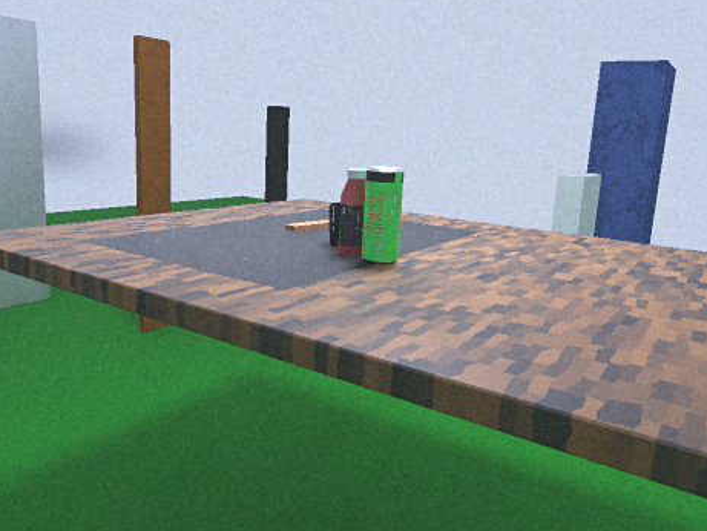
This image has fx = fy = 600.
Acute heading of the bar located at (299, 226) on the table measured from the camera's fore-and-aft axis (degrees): 41°
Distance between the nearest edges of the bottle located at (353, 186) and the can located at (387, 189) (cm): 0.9 centimeters
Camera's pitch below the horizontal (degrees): 13°
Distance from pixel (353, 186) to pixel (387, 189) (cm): 7.2 centimeters
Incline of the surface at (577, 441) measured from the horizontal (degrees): 90°
